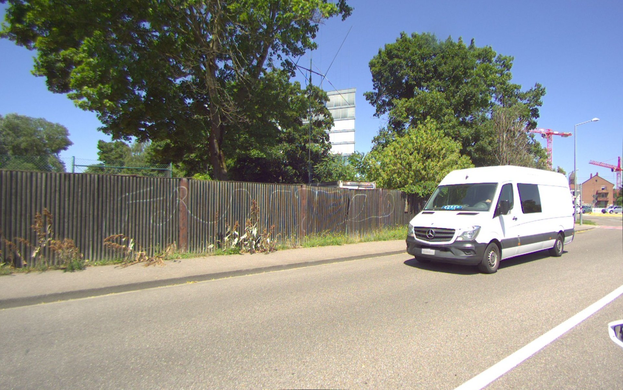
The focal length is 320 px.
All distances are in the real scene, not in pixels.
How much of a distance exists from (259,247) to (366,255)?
3.27 meters

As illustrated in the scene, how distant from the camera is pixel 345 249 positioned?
9.95 metres

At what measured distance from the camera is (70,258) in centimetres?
691

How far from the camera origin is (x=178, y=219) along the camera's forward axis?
877 cm

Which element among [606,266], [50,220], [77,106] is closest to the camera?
[50,220]

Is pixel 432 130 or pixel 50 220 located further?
pixel 432 130

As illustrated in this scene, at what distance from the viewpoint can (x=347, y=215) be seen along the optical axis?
1242 cm

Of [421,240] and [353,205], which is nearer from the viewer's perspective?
[421,240]

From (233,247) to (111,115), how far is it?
10882 mm

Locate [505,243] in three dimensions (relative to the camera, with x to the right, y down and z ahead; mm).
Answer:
(4656, 1072, 7772)

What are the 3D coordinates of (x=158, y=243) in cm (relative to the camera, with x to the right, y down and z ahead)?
(-409, 117, 842)

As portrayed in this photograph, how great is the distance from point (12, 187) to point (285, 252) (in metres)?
6.31

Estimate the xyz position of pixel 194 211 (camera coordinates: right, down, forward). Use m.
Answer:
(-3.36, 0.37, 9.02)

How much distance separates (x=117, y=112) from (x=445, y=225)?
13841 millimetres

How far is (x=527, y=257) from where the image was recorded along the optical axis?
922cm

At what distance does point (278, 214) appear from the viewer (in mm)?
10646

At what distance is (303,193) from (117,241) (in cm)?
567

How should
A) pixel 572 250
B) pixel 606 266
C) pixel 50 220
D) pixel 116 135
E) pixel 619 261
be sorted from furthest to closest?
1. pixel 116 135
2. pixel 572 250
3. pixel 619 261
4. pixel 606 266
5. pixel 50 220

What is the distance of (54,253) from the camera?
661 centimetres

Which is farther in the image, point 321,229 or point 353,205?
point 353,205

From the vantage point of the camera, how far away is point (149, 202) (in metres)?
8.35

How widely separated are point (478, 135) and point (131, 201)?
23.2 meters

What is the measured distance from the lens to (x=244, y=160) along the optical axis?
115 feet
